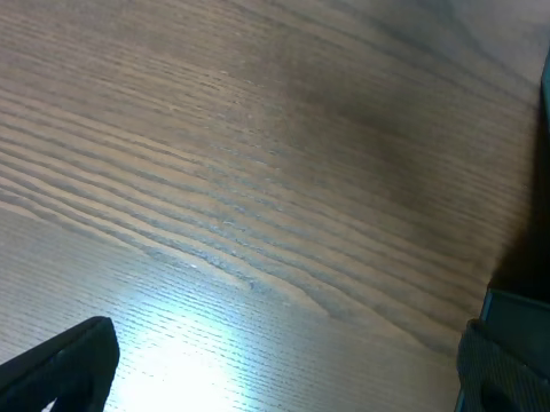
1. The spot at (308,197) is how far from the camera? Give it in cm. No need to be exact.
About 27 cm.
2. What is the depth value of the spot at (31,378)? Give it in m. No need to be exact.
About 0.07 m.
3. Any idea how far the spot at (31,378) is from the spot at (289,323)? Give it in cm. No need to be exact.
About 22 cm.
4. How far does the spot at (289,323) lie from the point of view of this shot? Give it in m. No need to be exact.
About 0.27 m.
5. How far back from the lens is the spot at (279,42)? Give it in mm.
About 276 mm.
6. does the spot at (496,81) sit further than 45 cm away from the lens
No.
